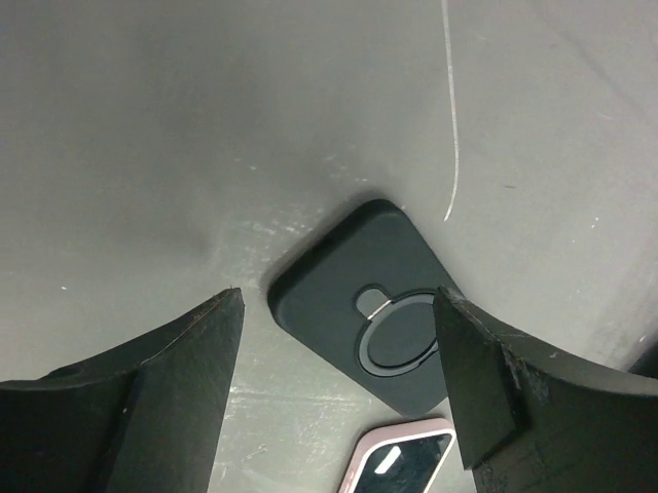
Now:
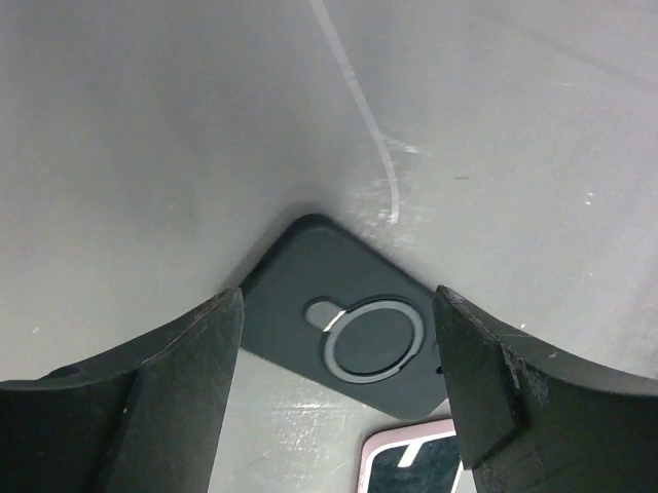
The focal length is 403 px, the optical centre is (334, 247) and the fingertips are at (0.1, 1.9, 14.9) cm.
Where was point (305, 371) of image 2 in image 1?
[336, 360]
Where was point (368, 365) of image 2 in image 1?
[394, 357]
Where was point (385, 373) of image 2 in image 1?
[405, 367]
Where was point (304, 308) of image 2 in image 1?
[356, 295]
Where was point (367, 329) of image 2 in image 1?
[404, 321]
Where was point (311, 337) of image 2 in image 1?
[353, 326]
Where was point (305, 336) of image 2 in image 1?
[349, 324]
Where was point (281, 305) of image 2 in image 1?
[336, 289]
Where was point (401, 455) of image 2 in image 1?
[392, 452]
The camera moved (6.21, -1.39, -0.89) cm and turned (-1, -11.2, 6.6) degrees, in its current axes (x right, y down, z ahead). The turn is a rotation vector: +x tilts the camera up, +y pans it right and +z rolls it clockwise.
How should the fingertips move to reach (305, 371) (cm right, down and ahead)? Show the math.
Same point in image 1: (336, 360)
Lens distortion: small
Corrected for the turn = (336, 360) rotated by (1, 11.2, -6.6) degrees = (428, 349)
Parallax in x = 428 - 305 = 123 px
Pixels from centre = 428 - 334 = 94 px
Depth = (focal length × move right - pixels from centre × move ahead) / parallax = (403 × 6.21 - 94 × (-0.89)) / 123 = (2502.63 - (-83.66)) / 123 = 2586.29 / 123 = 21.0 cm
Right of the camera = (x - centre x) × depth / focal length = (305 - 334) × 21.0 / 403 = -1.5 cm
Down from the camera = (y - centre y) × depth / focal length = (371 - 247) × 21.0 / 403 = 6.5 cm
From the fingertips = (right, down, depth) - fingertips = (-1.5, 6.5, 21.0) - (0.1, 1.9, 14.9) = (-1.6, 4.6, 6.1) cm
Between the fingers? no
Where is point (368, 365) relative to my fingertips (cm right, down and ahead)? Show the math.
Same point in image 1: (394, 357)
Lens distortion: small
Corrected for the turn = (394, 357) rotated by (1, 11.2, -6.6) degrees = (490, 342)
Parallax in x = 490 - 368 = 122 px
Pixels from centre = 490 - 334 = 156 px
Depth = (focal length × move right - pixels from centre × move ahead) / parallax = (403 × 6.21 - 156 × (-0.89)) / 122 = (2502.63 - (-138.84)) / 122 = 2641.47 / 122 = 21.7 cm
Right of the camera = (x - centre x) × depth / focal length = (368 - 334) × 21.7 / 403 = 1.8 cm
Down from the camera = (y - centre y) × depth / focal length = (365 - 247) × 21.7 / 403 = 6.4 cm
From the fingertips = (right, down, depth) - fingertips = (1.8, 6.4, 21.7) - (0.1, 1.9, 14.9) = (1.7, 4.5, 6.8) cm
Between the fingers? no
